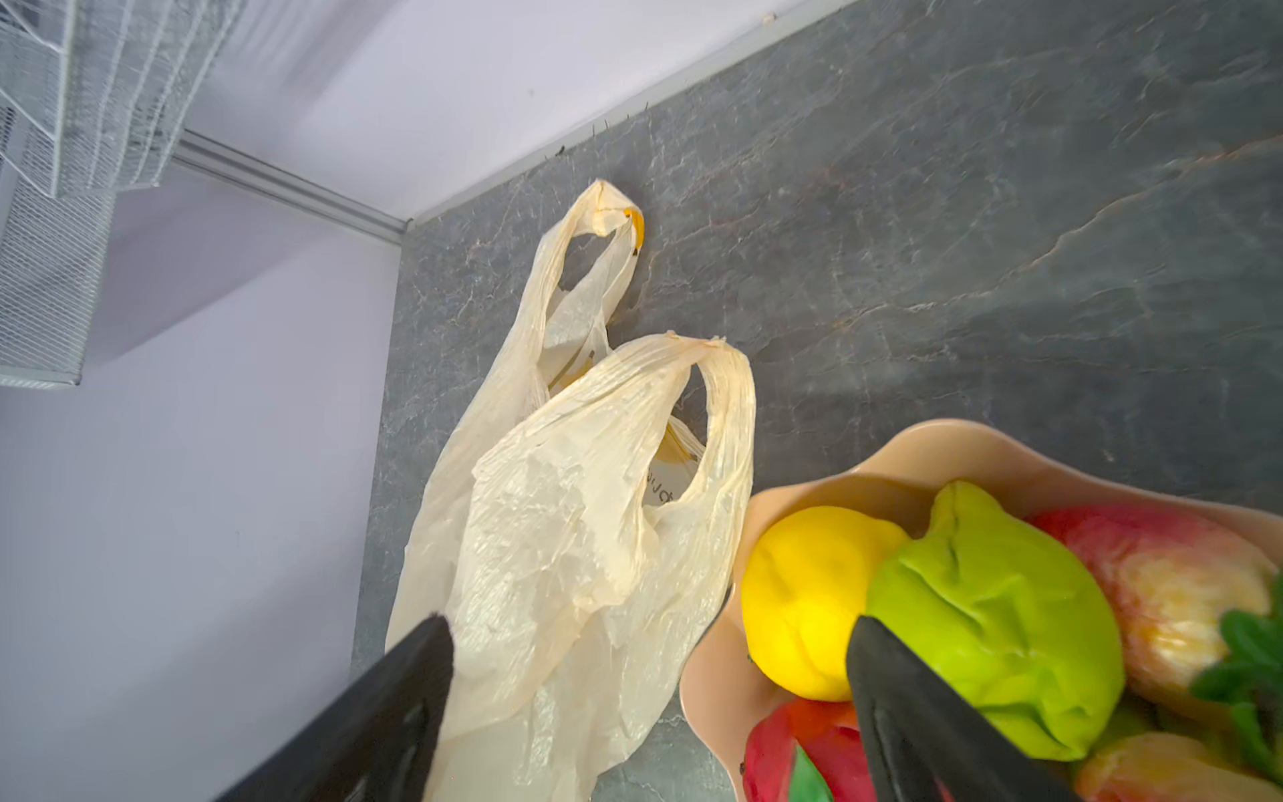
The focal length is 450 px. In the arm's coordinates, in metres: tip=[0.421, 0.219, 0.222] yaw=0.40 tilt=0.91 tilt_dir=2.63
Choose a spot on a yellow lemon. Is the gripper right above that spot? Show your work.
Yellow lemon: pixel (806, 597)
Where the gripper would land: (819, 566)
Error right in the image ≈ -0.006 m
Error up in the image ≈ -0.011 m
Image right, in the arm's axes = (cos(yaw), sin(yaw)) = (cos(0.40), sin(0.40)) = (0.921, 0.389)
Image up, in the arm's axes = (-sin(yaw), cos(yaw)) = (-0.389, 0.921)
Move = error right · image right + error up · image up = -0.006 · (0.921, 0.389) + (-0.011) · (-0.389, 0.921) = (-0.001, -0.012) m
New position = tip + move = (0.421, 0.219) + (-0.001, -0.012) = (0.420, 0.207) m
Length of the move = √((-0.001)² + (-0.012)²) = 0.012 m
Lined up (within 0.02 m)? 0.012 < 0.02, so yes
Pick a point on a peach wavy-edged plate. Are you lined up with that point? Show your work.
Peach wavy-edged plate: pixel (896, 458)
Where the gripper would land: (819, 566)
Error right in the image ≈ 0.027 m
Error up in the image ≈ 0.042 m
Image right, in the arm's axes = (cos(yaw), sin(yaw)) = (cos(0.40), sin(0.40)) = (0.921, 0.389)
Image up, in the arm's axes = (-sin(yaw), cos(yaw)) = (-0.389, 0.921)
Move = error right · image right + error up · image up = 0.027 · (0.921, 0.389) + 0.042 · (-0.389, 0.921) = (0.009, 0.049) m
New position = tip + move = (0.421, 0.219) + (0.009, 0.049) = (0.430, 0.268) m
Length of the move = √(0.009² + 0.049²) = 0.050 m
Lined up (within 0.02 m)? 0.050 ≥ 0.02, so no
